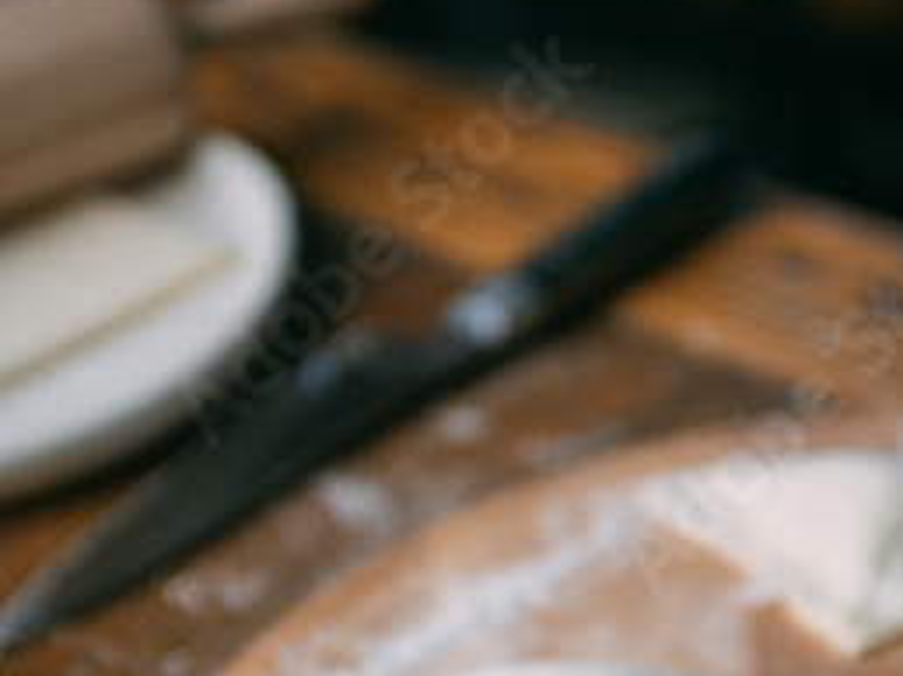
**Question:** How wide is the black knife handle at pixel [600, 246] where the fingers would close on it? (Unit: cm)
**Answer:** About 2.3 cm across.

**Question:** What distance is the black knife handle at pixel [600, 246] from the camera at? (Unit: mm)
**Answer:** It's 860 mm away.

